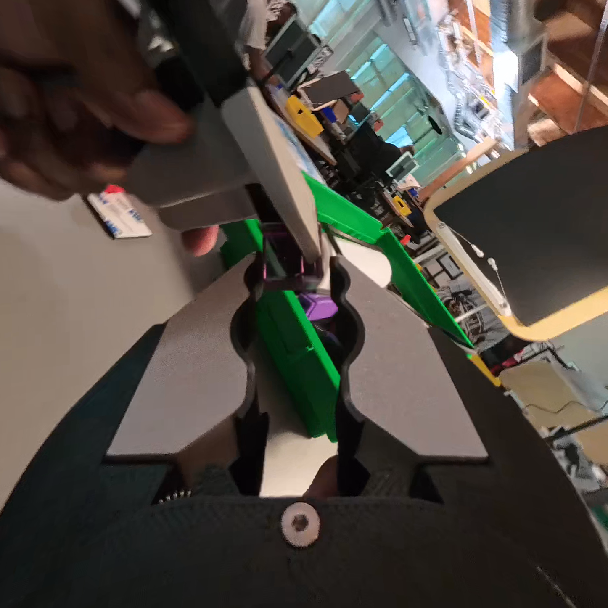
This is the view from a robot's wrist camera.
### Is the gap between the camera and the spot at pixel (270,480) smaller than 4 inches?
no

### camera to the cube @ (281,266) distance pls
approx. 13.2 centimetres

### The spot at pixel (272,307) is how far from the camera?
approx. 26.2 centimetres

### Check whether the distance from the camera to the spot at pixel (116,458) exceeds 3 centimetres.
yes

